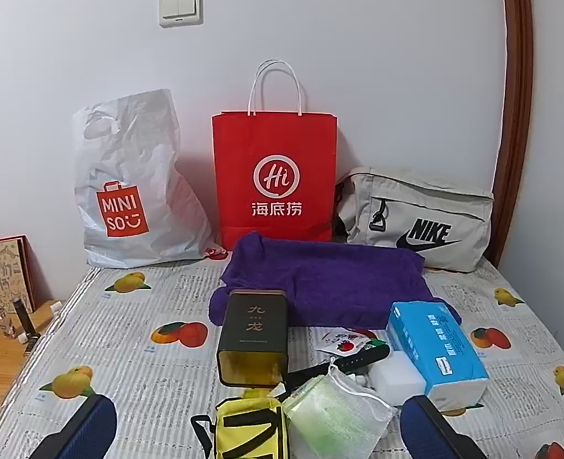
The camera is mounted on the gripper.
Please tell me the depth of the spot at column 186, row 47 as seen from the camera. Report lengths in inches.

About 24.8 in.

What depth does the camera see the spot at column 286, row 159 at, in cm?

Maybe 62.9 cm.

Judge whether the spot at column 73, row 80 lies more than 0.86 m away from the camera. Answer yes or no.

no

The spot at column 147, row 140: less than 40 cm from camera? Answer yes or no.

no

